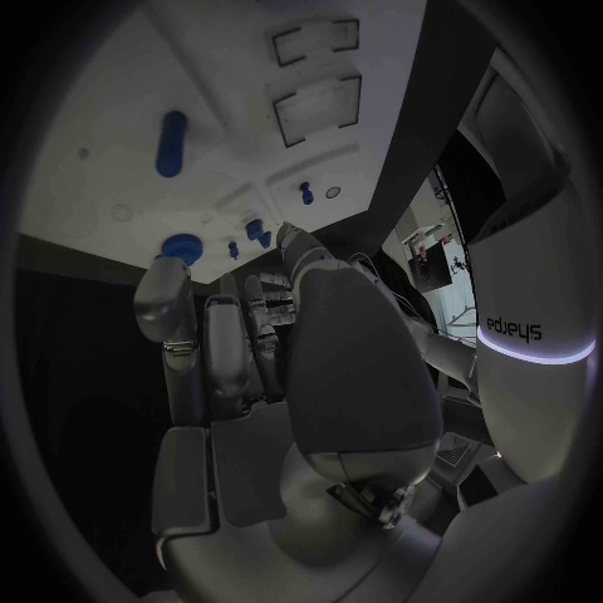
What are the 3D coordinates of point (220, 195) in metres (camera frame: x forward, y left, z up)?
(0.163, 0.084, 0.093)

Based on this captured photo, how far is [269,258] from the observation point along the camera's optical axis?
0.372 meters

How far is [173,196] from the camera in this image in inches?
5.18

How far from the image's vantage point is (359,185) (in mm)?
225

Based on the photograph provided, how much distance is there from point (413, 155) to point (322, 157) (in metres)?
0.156

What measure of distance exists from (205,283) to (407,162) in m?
0.432

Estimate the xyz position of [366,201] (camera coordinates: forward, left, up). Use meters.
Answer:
(0.274, -0.126, 0.144)

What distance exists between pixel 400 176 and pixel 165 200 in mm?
333

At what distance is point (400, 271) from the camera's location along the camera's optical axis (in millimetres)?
1339

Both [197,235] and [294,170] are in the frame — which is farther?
[197,235]

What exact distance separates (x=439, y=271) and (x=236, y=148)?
195.7cm

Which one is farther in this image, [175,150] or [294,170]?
[294,170]

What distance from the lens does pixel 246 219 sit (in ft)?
0.710

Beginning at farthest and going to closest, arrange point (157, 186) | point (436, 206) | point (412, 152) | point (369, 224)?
point (436, 206) > point (369, 224) > point (412, 152) > point (157, 186)

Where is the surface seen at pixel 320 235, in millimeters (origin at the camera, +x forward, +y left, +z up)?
(352, -52, 112)

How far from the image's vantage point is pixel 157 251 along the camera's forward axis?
0.615ft

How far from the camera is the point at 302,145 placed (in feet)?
0.467

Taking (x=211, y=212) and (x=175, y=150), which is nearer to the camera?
(x=175, y=150)

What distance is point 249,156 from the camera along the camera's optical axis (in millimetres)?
135

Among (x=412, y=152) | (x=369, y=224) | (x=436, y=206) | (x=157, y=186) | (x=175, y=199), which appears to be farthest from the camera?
(x=436, y=206)

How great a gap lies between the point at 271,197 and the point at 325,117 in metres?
0.107

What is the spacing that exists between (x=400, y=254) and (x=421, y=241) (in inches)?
12.66

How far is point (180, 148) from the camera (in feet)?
0.225
